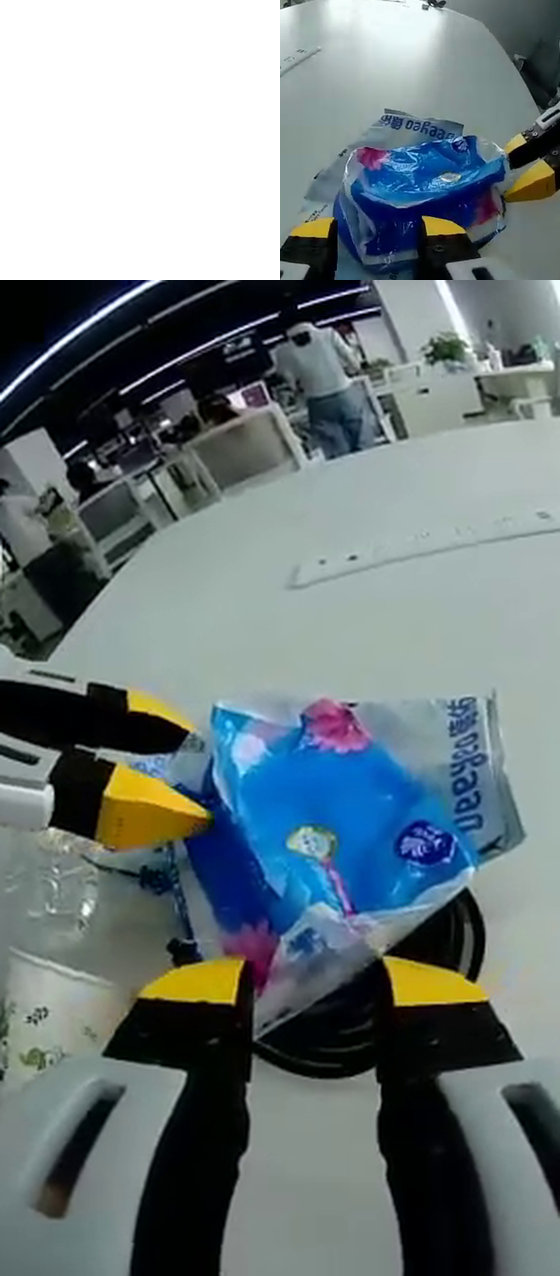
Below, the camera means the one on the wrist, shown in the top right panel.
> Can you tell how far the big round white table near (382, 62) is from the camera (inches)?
approximately 13.6 in
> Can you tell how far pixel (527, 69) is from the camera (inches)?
approximately 65.4 in
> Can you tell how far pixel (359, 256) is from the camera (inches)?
approximately 4.1 in
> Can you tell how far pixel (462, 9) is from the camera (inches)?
approximately 68.6 in
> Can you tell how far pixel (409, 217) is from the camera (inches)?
approximately 4.9 in
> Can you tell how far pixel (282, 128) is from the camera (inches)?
approximately 7.2 in
